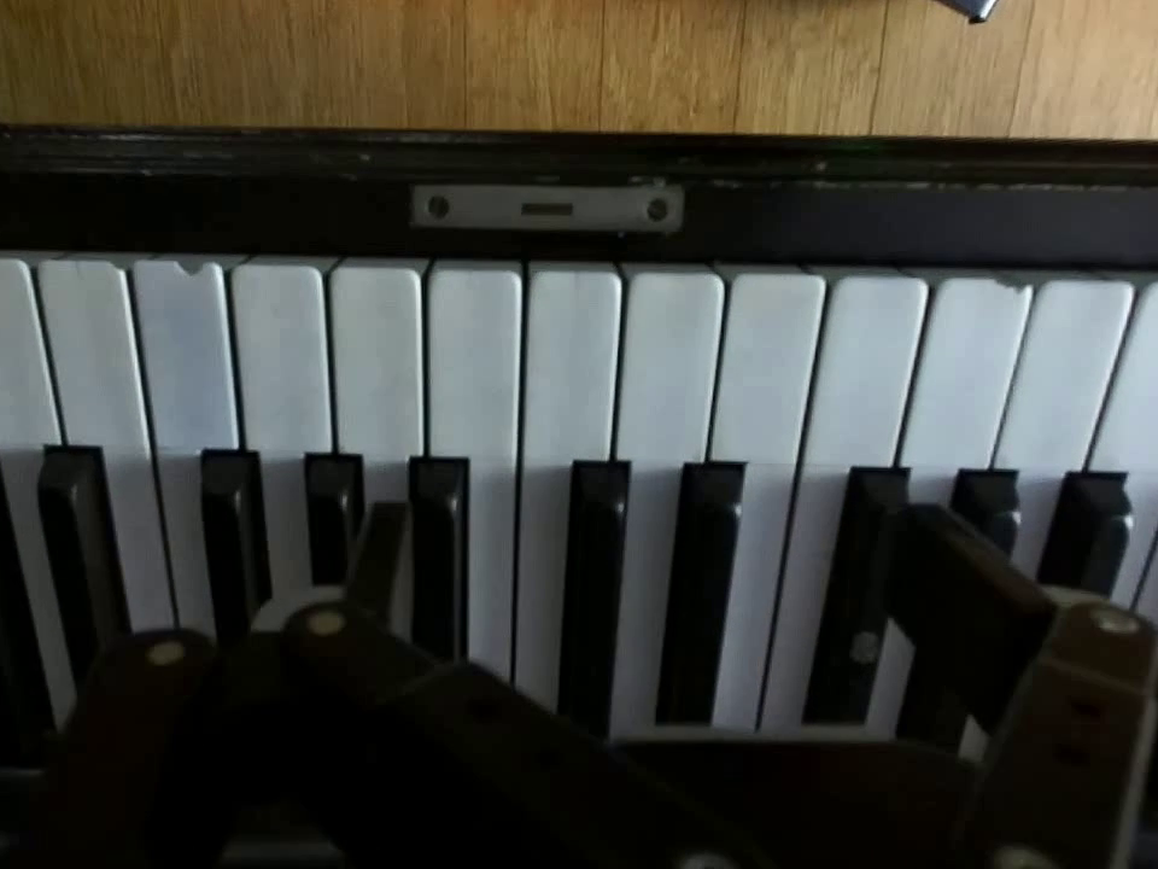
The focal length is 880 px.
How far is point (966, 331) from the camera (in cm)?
20.9
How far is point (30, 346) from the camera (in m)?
0.22
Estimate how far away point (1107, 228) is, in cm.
21.8
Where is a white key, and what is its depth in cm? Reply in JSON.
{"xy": [572, 291], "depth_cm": 20.9}
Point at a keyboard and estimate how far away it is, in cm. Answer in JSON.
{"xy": [57, 448], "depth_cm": 22.9}
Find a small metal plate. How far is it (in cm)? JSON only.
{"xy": [458, 206], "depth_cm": 22.2}
